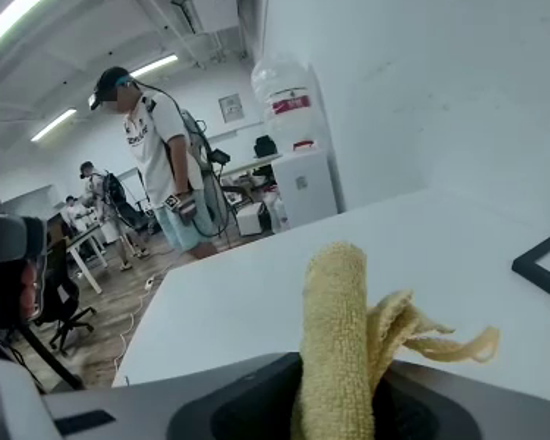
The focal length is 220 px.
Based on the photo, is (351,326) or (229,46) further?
(229,46)

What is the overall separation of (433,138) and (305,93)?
33.89 inches

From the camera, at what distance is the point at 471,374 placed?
0.099 metres

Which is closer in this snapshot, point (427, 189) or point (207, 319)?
point (207, 319)

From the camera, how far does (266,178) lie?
4.244 m

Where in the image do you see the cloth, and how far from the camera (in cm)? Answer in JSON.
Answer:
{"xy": [338, 355], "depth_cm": 6.5}

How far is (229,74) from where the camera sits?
4.586 metres

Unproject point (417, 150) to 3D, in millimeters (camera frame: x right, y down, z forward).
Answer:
(332, -178, 452)

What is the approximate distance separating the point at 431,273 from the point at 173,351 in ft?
1.066

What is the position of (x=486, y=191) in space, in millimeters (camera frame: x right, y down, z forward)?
(361, -61, 277)

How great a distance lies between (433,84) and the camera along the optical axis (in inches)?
13.12

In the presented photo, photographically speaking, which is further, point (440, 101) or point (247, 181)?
point (247, 181)

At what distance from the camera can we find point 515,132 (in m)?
0.193

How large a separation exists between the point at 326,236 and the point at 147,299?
93.18 inches

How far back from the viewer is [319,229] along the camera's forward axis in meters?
0.423

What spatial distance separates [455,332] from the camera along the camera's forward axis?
13.5 centimetres

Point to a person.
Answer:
(150, 159)

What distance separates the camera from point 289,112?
1099mm

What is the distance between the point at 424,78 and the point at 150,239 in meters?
4.710
